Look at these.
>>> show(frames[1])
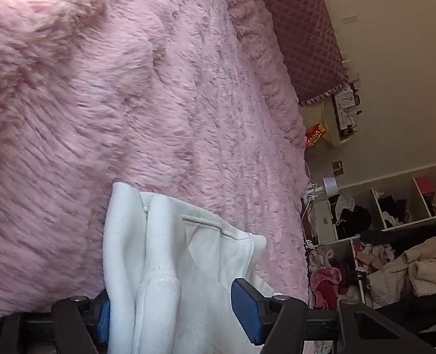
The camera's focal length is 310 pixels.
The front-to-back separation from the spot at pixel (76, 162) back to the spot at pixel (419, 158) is 243.8 cm.
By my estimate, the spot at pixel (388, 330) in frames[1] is 7.1 cm from the camera.
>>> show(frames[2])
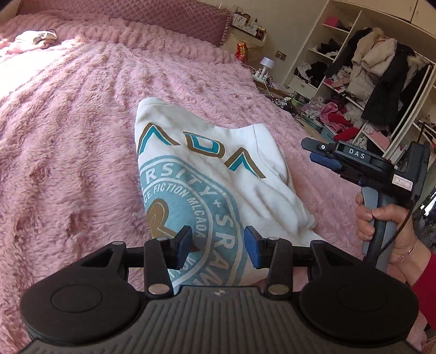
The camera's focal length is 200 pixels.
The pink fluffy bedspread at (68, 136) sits 25.4 cm from the camera.
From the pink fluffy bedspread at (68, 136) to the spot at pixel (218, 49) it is 142.7 cm.
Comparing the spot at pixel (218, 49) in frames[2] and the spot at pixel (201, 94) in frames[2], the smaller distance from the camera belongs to the spot at pixel (201, 94) in frames[2].
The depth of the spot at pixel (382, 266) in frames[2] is 19.3 cm.
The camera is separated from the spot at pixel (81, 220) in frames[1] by 10.8 cm.
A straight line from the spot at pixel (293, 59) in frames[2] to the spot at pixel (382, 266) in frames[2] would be 286.4 cm long.
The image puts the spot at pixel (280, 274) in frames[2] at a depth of 6.9 cm.
